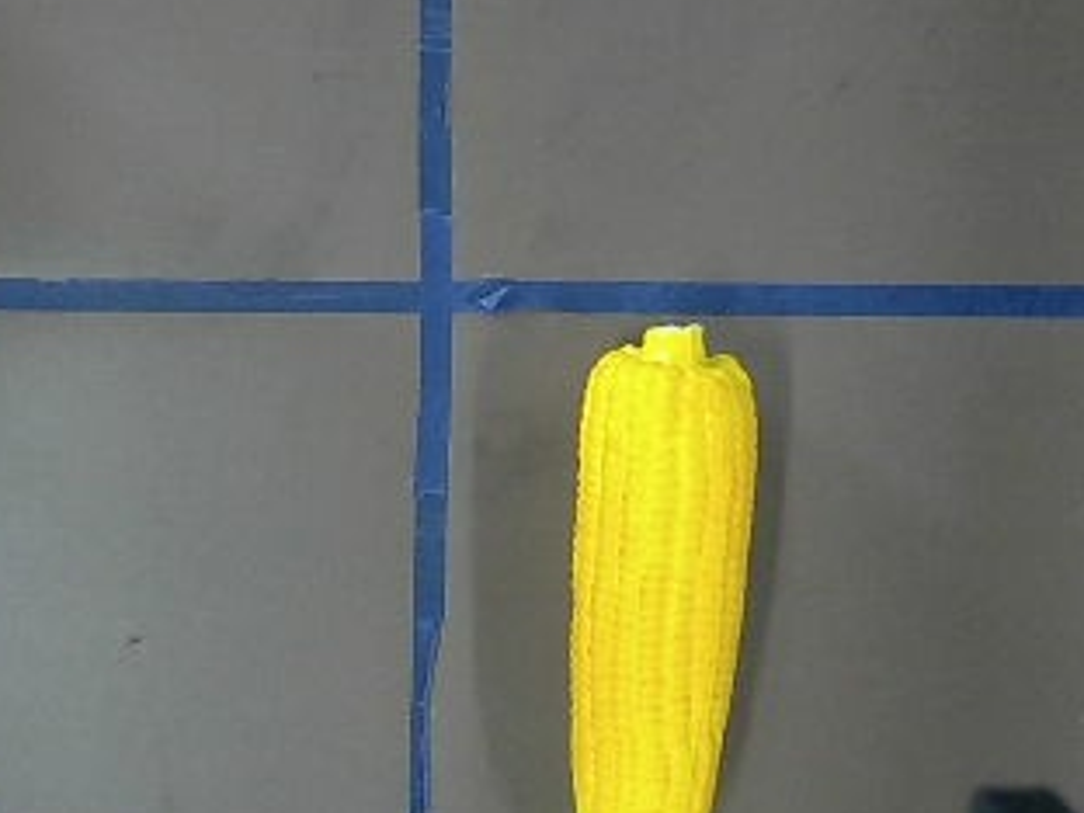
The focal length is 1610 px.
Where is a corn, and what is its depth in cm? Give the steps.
Pixel: (668, 415)
Edges: (571, 633), (738, 644)
Size in pixels = sqrt((738 - 571)**2 + (644 - 633)**2) = 167 px
Physical size ~ 4.8 cm
Distance from the camera = focal length * physical size / size in pixels = 1610 * 4.8 / 167 = 46.3 cm
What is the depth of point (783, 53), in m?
0.493
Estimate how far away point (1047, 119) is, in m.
0.492
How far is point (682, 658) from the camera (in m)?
0.461
